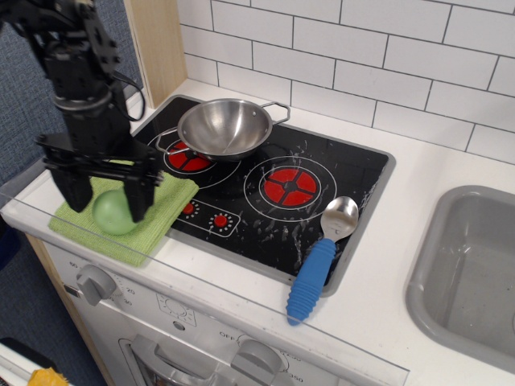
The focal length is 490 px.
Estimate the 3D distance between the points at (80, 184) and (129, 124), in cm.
6.9
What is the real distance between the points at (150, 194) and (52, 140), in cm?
8.7
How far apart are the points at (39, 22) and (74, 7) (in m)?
0.024
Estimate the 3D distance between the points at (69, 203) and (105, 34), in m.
0.149
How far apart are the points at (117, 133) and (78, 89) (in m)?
0.053
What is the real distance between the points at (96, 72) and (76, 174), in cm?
10.2
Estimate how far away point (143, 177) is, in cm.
37.9
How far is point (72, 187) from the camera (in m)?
0.403
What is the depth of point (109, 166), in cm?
39.0
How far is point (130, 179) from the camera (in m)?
0.374
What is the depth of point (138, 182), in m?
0.375
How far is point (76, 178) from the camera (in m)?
0.413
